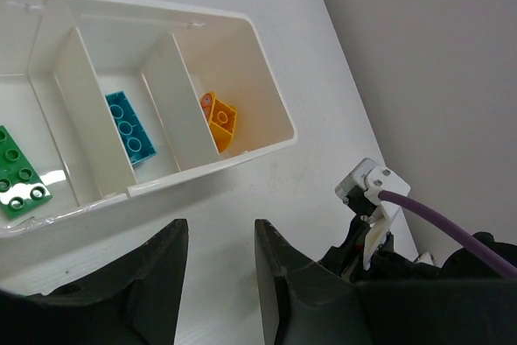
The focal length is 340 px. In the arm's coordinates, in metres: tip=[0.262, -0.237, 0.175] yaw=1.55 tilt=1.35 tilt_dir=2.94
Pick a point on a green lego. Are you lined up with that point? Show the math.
Green lego: at (3, 171)
Going straight down, the gripper lands at: (94, 274)
Gap right in the picture ≈ -0.078 m
Gap up in the picture ≈ 0.062 m
Picture right, in the arm's axes = (cos(yaw), sin(yaw)) = (cos(1.55), sin(1.55)) = (0.021, 1.000)
Picture up, in the arm's axes = (-sin(yaw), cos(yaw)) = (-1.000, 0.021)
Move = gap right * picture right + gap up * picture up = -0.078 * (0.021, 1.000) + 0.062 * (-1.000, 0.021) = (-0.064, -0.077) m
Goal = tip + move = (0.262, -0.237) + (-0.064, -0.077) = (0.198, -0.314) m
Length of the move = sqrt((-0.064)^2 + (-0.077)^2) = 0.100 m
Lined up (within 0.02 m)? 0.100 >= 0.02, so no
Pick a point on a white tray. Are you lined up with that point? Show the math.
White tray: at (177, 181)
Going straight down, the gripper lands at: (94, 274)
Gap right in the picture ≈ 0.017 m
Gap up in the picture ≈ 0.053 m
Picture right, in the arm's axes = (cos(yaw), sin(yaw)) = (cos(1.55), sin(1.55)) = (0.021, 1.000)
Picture up, in the arm's axes = (-sin(yaw), cos(yaw)) = (-1.000, 0.021)
Move = gap right * picture right + gap up * picture up = 0.017 * (0.021, 1.000) + 0.053 * (-1.000, 0.021) = (-0.053, 0.018) m
Goal = tip + move = (0.262, -0.237) + (-0.053, 0.018) = (0.209, -0.219) m
Length of the move = sqrt((-0.053)^2 + 0.018^2) = 0.056 m
Lined up (within 0.02 m)? 0.056 >= 0.02, so no
